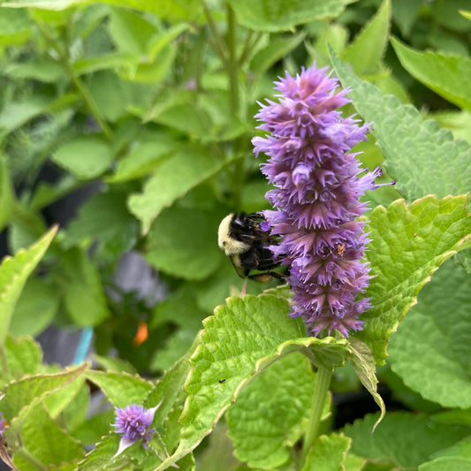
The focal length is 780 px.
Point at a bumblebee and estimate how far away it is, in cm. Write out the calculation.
Pixel: (248, 246)
Edges: (229, 215), (269, 279)
Size in pixels = sqrt((269 - 229)^2 + (279 - 215)^2) = 75 px
True size ≈ 1.6 cm
Distance from the camera = focal length * true size / size in pixels = 780 * 1.6 / 75 = 16.6 cm
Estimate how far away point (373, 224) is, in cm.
14.2
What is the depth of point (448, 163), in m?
0.158
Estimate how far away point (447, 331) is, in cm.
17.5
